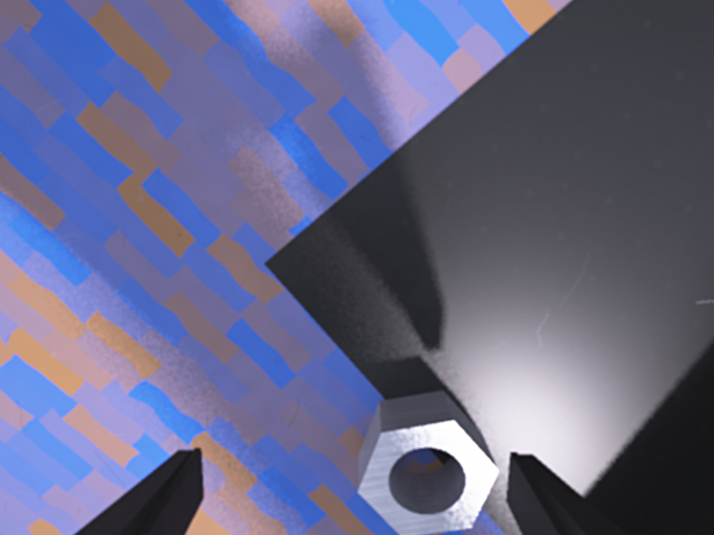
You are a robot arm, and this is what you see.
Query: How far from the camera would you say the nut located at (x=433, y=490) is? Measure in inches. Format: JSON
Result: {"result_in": 6.0}
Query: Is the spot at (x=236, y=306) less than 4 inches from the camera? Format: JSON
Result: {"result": false}
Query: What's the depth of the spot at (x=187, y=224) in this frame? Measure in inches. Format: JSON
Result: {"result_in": 5.8}
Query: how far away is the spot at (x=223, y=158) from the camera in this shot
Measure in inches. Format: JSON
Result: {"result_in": 5.6}
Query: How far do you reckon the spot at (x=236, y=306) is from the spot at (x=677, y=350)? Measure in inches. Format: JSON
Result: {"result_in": 5.8}
